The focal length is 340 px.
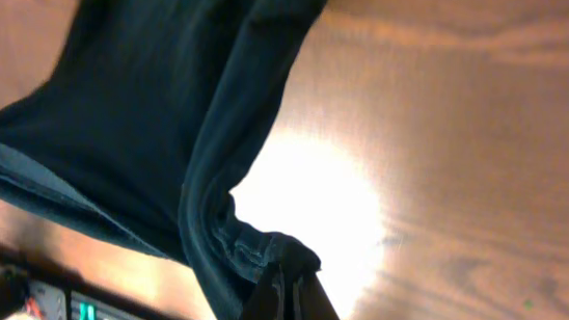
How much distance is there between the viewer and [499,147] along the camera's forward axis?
29.1 centimetres

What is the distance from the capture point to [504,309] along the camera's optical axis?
319mm

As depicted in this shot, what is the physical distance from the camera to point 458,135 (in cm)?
30.0

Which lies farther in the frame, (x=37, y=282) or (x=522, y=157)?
(x=37, y=282)

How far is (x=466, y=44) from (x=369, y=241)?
20.6 centimetres

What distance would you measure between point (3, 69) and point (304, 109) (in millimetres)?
425

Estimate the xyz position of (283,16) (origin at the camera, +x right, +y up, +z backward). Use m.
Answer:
(0.000, 0.133, -0.313)

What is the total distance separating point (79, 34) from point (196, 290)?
338 millimetres

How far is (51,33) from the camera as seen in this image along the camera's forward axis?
16.61 inches

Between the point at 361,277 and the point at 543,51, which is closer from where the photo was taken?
the point at 543,51

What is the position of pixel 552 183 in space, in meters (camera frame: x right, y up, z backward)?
(0.231, -0.020, -0.284)

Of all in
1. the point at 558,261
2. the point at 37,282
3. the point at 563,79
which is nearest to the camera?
the point at 563,79

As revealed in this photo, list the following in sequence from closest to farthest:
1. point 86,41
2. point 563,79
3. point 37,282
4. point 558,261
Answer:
point 563,79 < point 558,261 < point 86,41 < point 37,282

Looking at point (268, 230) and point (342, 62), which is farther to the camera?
point (268, 230)

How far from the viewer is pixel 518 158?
288mm

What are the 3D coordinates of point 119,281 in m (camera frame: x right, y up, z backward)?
(-0.234, -0.173, -0.479)

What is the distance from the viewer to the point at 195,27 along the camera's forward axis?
33.4 centimetres

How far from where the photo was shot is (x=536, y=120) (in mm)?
278

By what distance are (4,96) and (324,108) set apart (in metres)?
0.45

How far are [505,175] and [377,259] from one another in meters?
0.14

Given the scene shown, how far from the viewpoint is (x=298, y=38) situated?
0.32 meters

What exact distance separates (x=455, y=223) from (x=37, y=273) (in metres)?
0.59

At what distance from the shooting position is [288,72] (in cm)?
33.3
